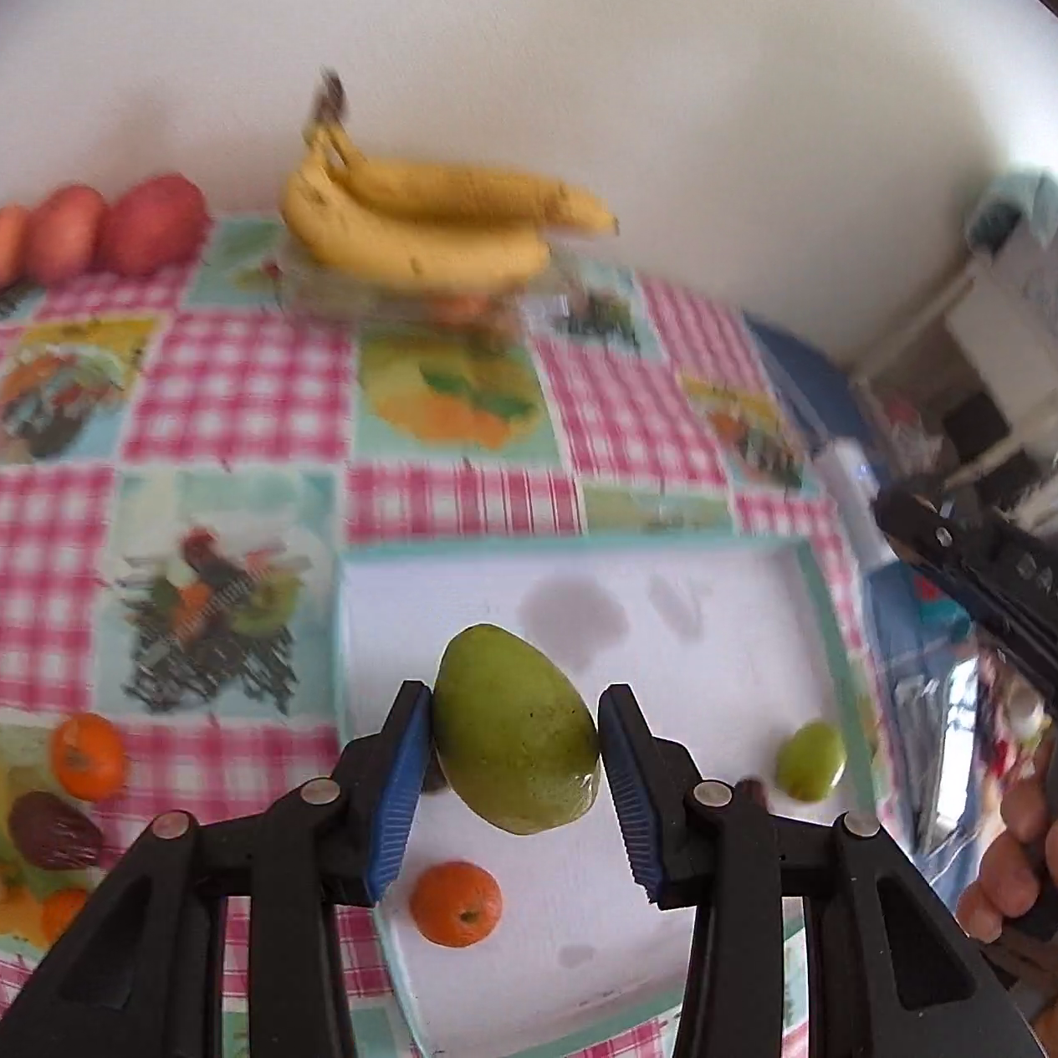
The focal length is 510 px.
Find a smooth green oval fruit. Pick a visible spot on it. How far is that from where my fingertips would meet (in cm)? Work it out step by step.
Where the fingertips would meet: pixel (508, 693), depth ≈ 13.1 cm
Smooth green oval fruit: pixel (517, 738), depth ≈ 10.1 cm
Forward = object depth − fingertip depth = 10.1 − 13.1 = -3.0 cm
Right of the fingertips ≈ 0.2 cm
Down from the fingertips ≈ 0.2 cm
Total distance = √(forward² + right² + down²) = √((-3.0)² + 0.2² + 0.2²) = 3.0 cm
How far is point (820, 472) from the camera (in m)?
0.39
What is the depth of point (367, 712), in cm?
19.8
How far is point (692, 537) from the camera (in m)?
0.26
